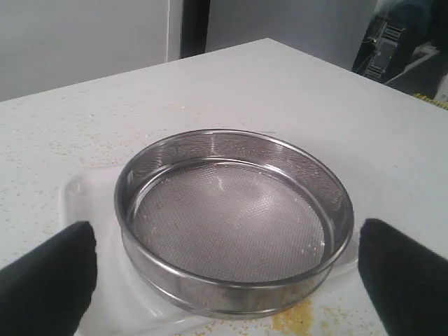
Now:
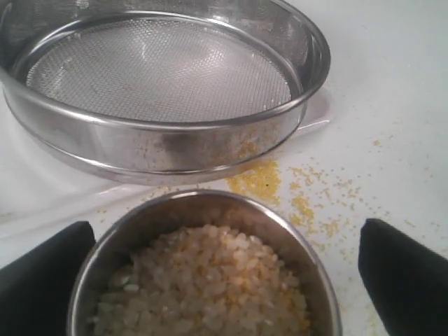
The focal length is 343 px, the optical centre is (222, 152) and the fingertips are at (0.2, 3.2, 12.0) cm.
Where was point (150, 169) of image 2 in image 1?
[214, 308]
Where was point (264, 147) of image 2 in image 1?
[299, 294]
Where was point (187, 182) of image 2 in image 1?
[241, 318]
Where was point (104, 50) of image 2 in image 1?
[185, 192]
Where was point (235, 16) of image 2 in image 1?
[284, 165]
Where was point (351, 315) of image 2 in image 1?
out of view
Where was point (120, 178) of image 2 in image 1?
[193, 312]
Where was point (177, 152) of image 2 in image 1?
[236, 300]
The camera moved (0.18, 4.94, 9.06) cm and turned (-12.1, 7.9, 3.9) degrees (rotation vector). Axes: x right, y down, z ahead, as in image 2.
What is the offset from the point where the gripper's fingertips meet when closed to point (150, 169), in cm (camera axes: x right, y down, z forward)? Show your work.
Same point in image 1: (214, 308)
Lens distortion: small
Without the rotation = (214, 308) rotated by (12.1, -7.9, -3.9) degrees = (176, 230)
Parallax in y = 230 − 169 = 61 px
Pixels from centre = 230 − 152 = 78 px
Depth = (focal length × move down − pixels from centre × move ahead) ÷ parallax = (343 × 4.94 − 78 × 9.06) ÷ 61 = (1694.42 − 706.68) ÷ 61 = 987.74 ÷ 61 = 16.2 cm
Right of the camera = (x − centre x) × depth ÷ focal length = (150 − 222) × 16.2 ÷ 343 = -3.4 cm
Down from the camera = (y − centre y) × depth ÷ focal length = (169 − 152) × 16.2 ÷ 343 = 0.8 cm
Offset = (right, down, depth) − fingertips = (-3.4, 0.8, 16.2) − (0.2, 3.2, 12.0) = (-3.6, -2.4, 4.2) cm
Would the fingertips close on that exact spot? no
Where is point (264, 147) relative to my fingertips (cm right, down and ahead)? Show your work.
Same point in image 1: (299, 294)
Lens distortion: small
Without the rotation = (299, 294) rotated by (12.1, -7.9, -3.9) degrees = (254, 209)
Parallax in y = 209 − 147 = 62 px
Pixels from centre = 209 − 152 = 57 px
Depth = (focal length × move down − pixels from centre × move ahead) ÷ parallax = (343 × 4.94 − 57 × 9.06) ÷ 62 = (1694.42 − 516.42) ÷ 62 = 1178 ÷ 62 = 19.0 cm
Right of the camera = (x − centre x) × depth ÷ focal length = (264 − 222) × 19.0 ÷ 343 = 2.3 cm
Down from the camera = (y − centre y) × depth ÷ focal length = (147 − 152) × 19.0 ÷ 343 = -0.3 cm
Offset = (right, down, depth) − fingertips = (2.3, -0.3, 19.0) − (0.2, 3.2, 12.0) = (2.1, -3.5, 7.0) cm
Would the fingertips close on that exact spot? no
